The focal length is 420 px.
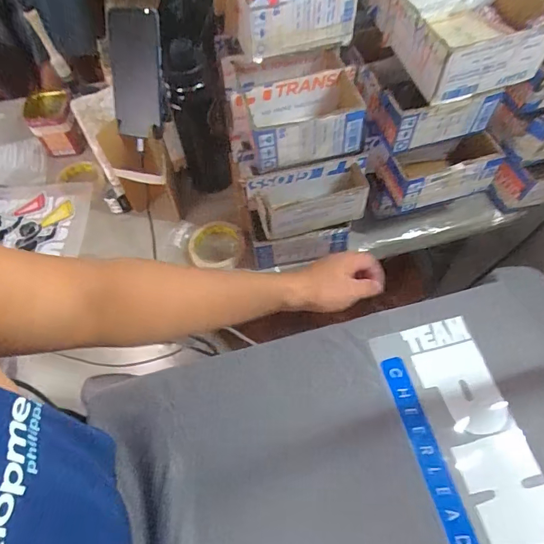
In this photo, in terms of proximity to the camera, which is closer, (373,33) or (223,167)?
(373,33)

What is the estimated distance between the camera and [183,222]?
2.518ft

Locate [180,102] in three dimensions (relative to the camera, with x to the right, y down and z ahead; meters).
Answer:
(-0.140, -0.262, 0.643)

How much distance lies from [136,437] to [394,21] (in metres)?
0.63

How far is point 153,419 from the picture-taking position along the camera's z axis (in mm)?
463

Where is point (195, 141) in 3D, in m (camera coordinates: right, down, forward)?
(-0.132, -0.225, 0.720)

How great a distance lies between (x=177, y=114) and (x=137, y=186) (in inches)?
5.40

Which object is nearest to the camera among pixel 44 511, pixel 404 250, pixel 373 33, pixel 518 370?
pixel 44 511

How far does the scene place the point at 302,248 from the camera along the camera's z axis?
0.68 metres

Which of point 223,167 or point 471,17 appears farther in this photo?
point 223,167

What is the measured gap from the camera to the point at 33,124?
0.82m

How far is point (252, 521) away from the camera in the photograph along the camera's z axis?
41.6cm

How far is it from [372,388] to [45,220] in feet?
2.21

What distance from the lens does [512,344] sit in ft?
1.60

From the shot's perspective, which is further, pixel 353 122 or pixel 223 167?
pixel 223 167

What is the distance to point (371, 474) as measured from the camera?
1.397 ft

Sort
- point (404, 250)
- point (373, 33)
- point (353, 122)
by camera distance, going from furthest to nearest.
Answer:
point (404, 250) → point (373, 33) → point (353, 122)

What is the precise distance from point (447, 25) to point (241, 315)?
0.51 metres

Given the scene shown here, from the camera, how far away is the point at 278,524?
41.4 cm

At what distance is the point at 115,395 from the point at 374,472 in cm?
29.8

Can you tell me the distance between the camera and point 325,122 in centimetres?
54.4

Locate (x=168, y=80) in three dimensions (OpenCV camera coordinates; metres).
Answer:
(-0.149, -0.276, 0.599)

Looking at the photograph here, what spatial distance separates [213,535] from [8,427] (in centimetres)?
26.4
